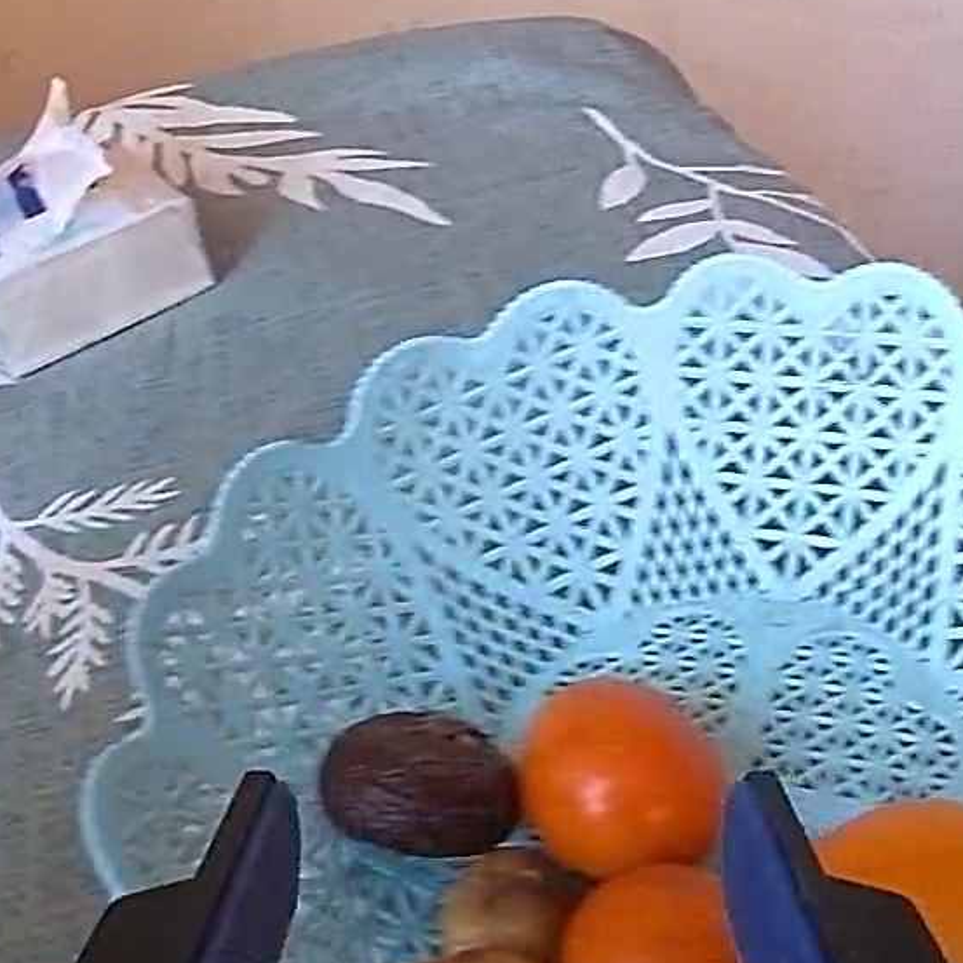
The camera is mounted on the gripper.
(1) In a selfie-style mirrored version of this photo, is the light blue lattice fruit basket at pixel (949,507) on the left side?
Solution: Yes
(2) Suppose a half-photo thumbnail must include the part of the light blue lattice fruit basket at pixel (949,507). Which half, left or right, should it show?
Solution: Right
